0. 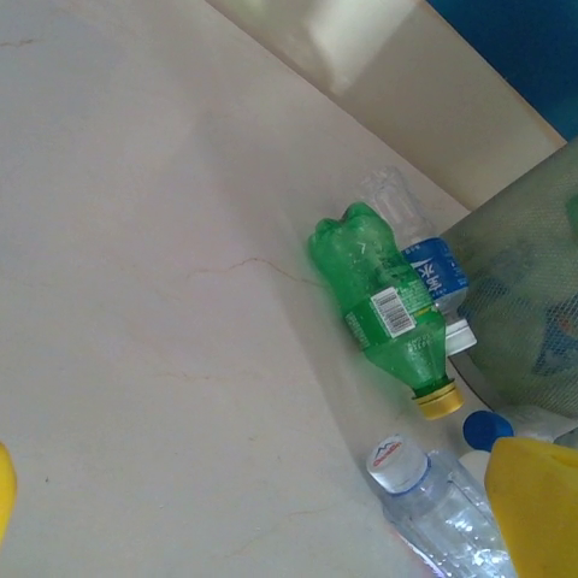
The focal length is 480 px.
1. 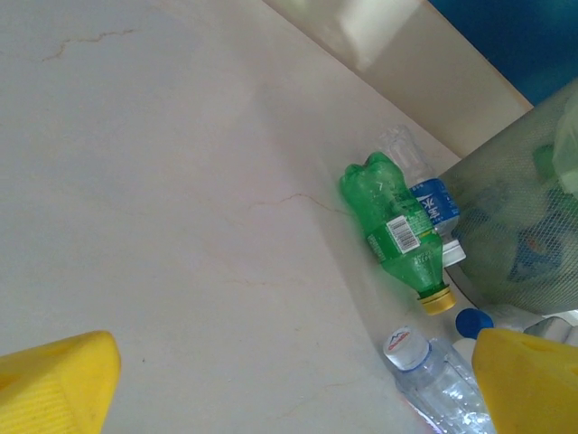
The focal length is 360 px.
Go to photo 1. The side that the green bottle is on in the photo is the right.
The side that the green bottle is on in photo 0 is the right.
